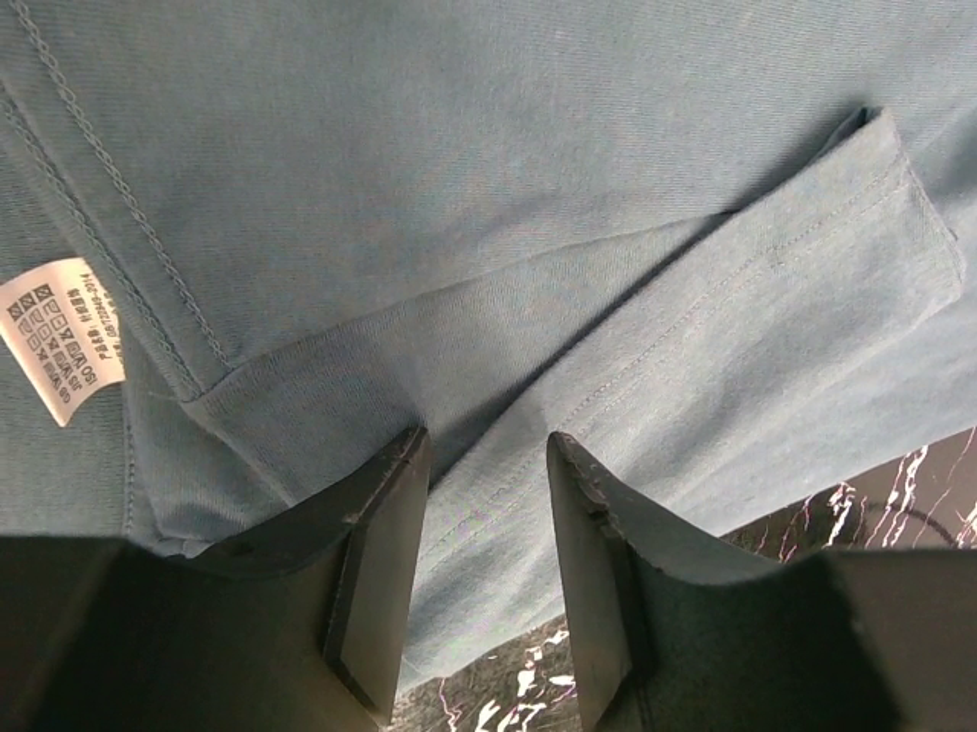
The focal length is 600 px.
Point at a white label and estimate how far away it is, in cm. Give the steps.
Pixel: (58, 321)
Opposite edges: (27, 272), (101, 388)
Size in the image = sqrt((101 - 27)^2 + (388 - 272)^2) = 138 px
Physical size: about 2.6 cm
Distance from the camera = focal length * physical size / size in the image = 600 * 2.6 / 138 = 11.3 cm
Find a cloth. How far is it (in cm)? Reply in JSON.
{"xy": [496, 224], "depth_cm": 13.9}
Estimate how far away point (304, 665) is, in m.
0.063
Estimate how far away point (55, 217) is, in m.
0.105
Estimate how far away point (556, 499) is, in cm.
13.2
